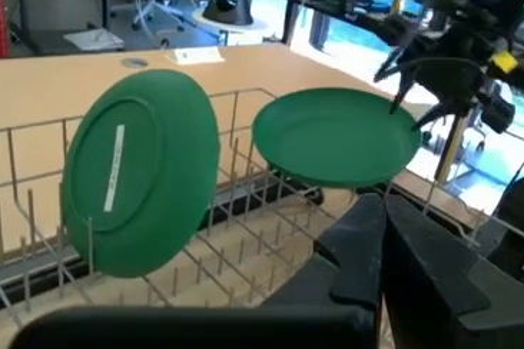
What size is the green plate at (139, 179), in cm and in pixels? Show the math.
Real span ~ 24.6 cm
Edge pixels: (99, 269), (183, 73)
Apparent span = sqrt((183 - 99)**2 + (269 - 73)**2) = 213 px
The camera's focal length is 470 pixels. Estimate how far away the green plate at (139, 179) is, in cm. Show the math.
Depth = focal length * real span / apparent span = 470 * 24.6 / 213 = 54.3 cm
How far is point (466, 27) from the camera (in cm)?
47.7
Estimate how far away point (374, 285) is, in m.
0.065
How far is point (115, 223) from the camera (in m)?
0.518
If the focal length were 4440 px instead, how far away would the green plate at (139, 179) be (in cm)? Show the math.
Depth = focal length * real span / apparent span = 4440 * 24.6 / 213 = 512.8 cm
